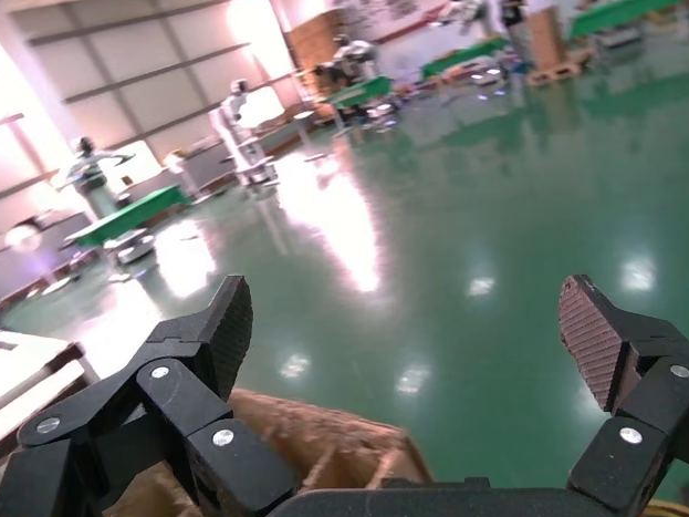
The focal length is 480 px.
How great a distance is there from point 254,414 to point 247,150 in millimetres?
7810

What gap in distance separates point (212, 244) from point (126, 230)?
46.35 inches

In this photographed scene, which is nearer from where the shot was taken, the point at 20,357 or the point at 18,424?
the point at 18,424

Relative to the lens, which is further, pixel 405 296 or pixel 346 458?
pixel 405 296

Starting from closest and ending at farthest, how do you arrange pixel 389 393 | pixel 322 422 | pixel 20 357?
pixel 322 422, pixel 20 357, pixel 389 393

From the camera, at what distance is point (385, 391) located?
193.5cm

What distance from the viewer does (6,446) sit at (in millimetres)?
1007

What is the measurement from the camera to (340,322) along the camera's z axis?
8.547 feet

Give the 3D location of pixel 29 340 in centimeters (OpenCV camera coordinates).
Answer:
(-85.1, 22.2, 134.3)

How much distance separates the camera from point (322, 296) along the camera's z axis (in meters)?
2.992

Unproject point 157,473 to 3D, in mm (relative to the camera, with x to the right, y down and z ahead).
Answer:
(-182, 210, 477)

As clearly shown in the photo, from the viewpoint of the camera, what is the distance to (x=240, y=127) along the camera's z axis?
781.4 cm

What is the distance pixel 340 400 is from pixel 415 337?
0.451 m

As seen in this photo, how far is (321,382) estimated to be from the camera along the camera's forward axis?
2174 millimetres

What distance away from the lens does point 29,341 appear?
4.359 feet

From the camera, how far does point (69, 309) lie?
17.653 ft

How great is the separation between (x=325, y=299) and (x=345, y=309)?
0.241 metres

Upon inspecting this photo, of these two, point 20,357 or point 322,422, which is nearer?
point 322,422

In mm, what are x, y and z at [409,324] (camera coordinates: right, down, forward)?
(314, 318, 2295)

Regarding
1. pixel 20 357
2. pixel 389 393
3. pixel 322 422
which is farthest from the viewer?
pixel 389 393

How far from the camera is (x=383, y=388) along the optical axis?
6.439ft

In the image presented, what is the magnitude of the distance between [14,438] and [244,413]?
2.615 feet

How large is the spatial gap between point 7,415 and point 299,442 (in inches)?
36.95
